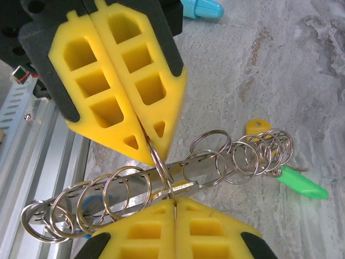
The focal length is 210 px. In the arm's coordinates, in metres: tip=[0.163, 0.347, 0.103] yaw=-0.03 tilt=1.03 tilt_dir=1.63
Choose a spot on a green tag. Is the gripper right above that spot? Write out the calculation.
Green tag: at (302, 184)
Going straight down, the gripper lands at: (191, 234)
Gap right in the picture ≈ 0.084 m
Gap up in the picture ≈ 0.028 m
Picture right, in the arm's axes = (cos(yaw), sin(yaw)) = (cos(-0.03), sin(-0.03)) = (1.000, -0.030)
Picture up, in the arm's axes = (-sin(yaw), cos(yaw)) = (0.030, 1.000)
Move = gap right · picture right + gap up · picture up = 0.084 · (1.000, -0.030) + 0.028 · (0.030, 1.000) = (0.085, 0.025) m
Goal = tip + move = (0.163, 0.347) + (0.085, 0.025) = (0.248, 0.372) m
Length of the move = √(0.085² + 0.025²) = 0.089 m
Lined up (within 0.02 m)? 0.089 ≥ 0.02, so no
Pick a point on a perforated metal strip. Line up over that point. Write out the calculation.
Perforated metal strip: at (202, 168)
Going straight down, the gripper lands at: (191, 234)
Gap right in the picture ≈ 0.014 m
Gap up in the picture ≈ 0.029 m
Picture right, in the arm's axes = (cos(yaw), sin(yaw)) = (cos(-0.03), sin(-0.03)) = (1.000, -0.030)
Picture up, in the arm's axes = (-sin(yaw), cos(yaw)) = (0.030, 1.000)
Move = gap right · picture right + gap up · picture up = 0.014 · (1.000, -0.030) + 0.029 · (0.030, 1.000) = (0.015, 0.029) m
Goal = tip + move = (0.163, 0.347) + (0.015, 0.029) = (0.178, 0.376) m
Length of the move = √(0.015² + 0.029²) = 0.033 m
Lined up before the move (within 0.02 m)? 0.033 ≥ 0.02, so no
